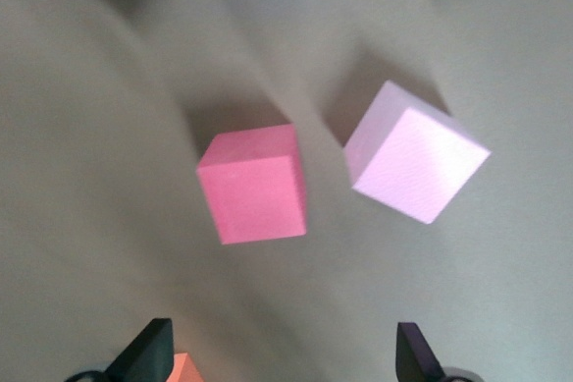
Prompt: After the wrist spins the camera half a turn around its viewing axis, where would the red foam cube at column 253, row 185 be relative to the light pink foam cube at column 417, row 152: left or right? Format: JSON
Response: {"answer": "right"}

Prompt: Suppose the light pink foam cube at column 417, row 152 was accidentally set down in the red foam cube at column 253, row 185's spot. To return it, should it go right or left in this view? Format: JSON
Response: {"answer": "right"}

